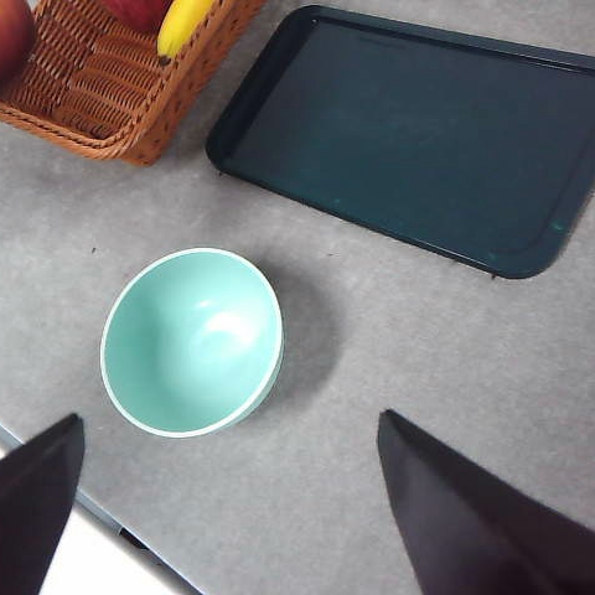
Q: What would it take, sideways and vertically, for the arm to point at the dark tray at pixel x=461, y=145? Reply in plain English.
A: 15.6 cm right and 3.0 cm up to line up with the dark tray at pixel x=461, y=145.
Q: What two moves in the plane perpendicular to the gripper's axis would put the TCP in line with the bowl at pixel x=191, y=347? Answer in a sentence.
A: To center the bowl at pixel x=191, y=347 on the tool axis, the gripper moves 2.8 cm left and 10.6 cm down.
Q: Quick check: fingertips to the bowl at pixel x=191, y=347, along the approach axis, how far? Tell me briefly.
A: About 25.3 cm, forward only.
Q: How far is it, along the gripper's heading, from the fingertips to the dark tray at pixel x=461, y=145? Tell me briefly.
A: Around 28.6 cm forward.
